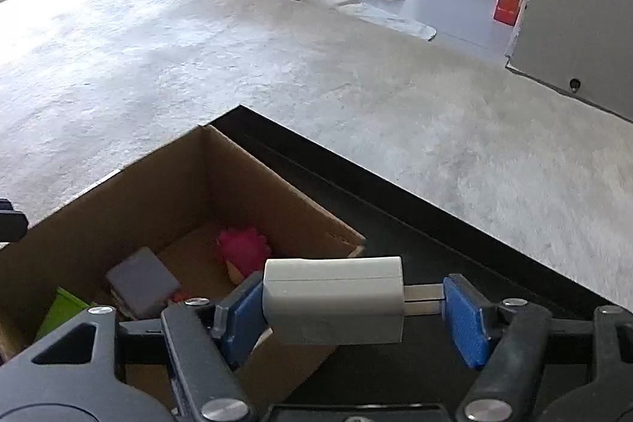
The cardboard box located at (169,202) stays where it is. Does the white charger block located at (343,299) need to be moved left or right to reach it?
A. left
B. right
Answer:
A
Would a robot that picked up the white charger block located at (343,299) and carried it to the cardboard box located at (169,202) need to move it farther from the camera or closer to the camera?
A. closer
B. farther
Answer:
B
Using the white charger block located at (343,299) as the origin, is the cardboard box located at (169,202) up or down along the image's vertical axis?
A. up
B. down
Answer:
A
